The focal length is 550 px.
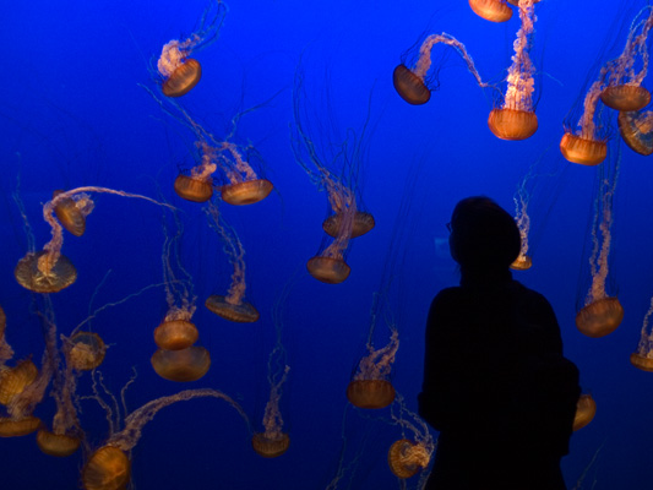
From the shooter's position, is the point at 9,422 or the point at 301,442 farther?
the point at 301,442

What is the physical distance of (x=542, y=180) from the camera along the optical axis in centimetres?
343

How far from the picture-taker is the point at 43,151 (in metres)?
3.06

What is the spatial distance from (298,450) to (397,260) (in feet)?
4.39

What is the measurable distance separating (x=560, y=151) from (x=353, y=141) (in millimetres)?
1274

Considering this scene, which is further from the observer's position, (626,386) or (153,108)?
(626,386)

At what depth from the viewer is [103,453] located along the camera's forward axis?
114 inches

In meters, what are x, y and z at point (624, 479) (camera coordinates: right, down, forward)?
(2.04, 1.61, 3.80)

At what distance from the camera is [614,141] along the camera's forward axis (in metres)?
3.43

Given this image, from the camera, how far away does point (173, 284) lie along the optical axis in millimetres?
3167

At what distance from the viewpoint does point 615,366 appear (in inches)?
144

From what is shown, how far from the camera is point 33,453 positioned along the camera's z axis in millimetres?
3252

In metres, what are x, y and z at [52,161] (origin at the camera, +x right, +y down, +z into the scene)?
(-1.52, -0.46, 3.07)

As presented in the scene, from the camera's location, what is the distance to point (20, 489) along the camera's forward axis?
10.7ft

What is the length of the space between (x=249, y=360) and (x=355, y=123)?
5.10 feet

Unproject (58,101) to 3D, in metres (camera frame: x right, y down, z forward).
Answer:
(-1.47, -0.79, 3.04)

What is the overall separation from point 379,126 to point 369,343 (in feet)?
4.19

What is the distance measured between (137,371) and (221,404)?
530mm

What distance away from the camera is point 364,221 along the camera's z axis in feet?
10.3

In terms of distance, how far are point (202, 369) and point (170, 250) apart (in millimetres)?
701
